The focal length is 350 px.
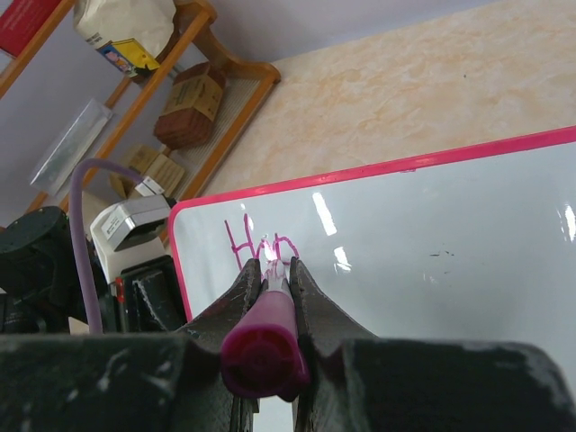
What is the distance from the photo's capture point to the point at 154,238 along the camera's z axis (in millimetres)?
300

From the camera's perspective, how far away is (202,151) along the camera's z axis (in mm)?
630

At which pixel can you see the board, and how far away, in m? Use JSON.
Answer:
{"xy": [432, 243], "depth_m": 0.157}

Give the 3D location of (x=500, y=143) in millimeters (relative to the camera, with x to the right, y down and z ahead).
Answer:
(83, -29, 136)

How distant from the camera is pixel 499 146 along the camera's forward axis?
136 millimetres

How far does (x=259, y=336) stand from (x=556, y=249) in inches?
4.94

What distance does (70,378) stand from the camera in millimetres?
35

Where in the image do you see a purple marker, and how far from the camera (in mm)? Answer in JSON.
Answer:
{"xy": [271, 333], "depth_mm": 66}

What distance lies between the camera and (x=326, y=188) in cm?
18.2

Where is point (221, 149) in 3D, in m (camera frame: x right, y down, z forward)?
(-0.112, -0.117, 0.598)

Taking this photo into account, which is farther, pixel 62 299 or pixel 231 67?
pixel 231 67

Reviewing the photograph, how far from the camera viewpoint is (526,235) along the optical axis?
0.136 meters

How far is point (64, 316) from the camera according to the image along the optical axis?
0.328 m

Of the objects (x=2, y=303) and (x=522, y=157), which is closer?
(x=522, y=157)

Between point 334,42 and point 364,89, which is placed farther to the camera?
point 334,42

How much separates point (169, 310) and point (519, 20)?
48.3cm

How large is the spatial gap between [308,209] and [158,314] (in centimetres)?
16.2

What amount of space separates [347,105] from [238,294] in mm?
444

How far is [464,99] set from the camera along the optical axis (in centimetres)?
39.1
